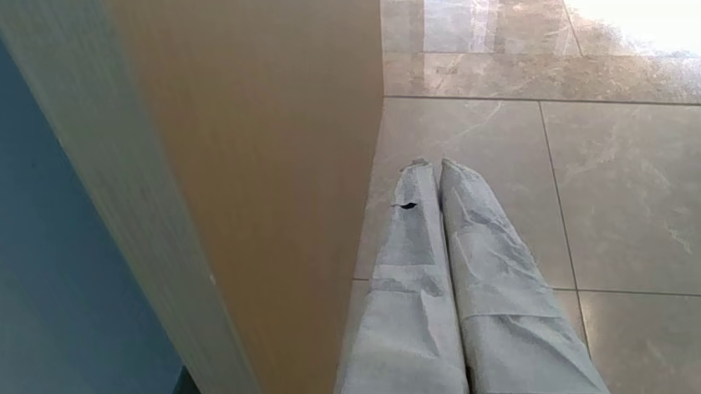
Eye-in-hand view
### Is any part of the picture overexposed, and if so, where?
Yes, the top right corner

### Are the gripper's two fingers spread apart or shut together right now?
The gripper looks closed, or very nearly so, with its two fingers side by side.

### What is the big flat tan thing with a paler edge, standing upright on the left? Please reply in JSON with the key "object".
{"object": "door"}

### Checking: how far is the open tan door at (255, 107) from my camera right now? A rough figure will do. Write numbers in words.
forty-four centimetres

### Is the point at (238, 227) less than 85 centimetres out from the lens?
yes

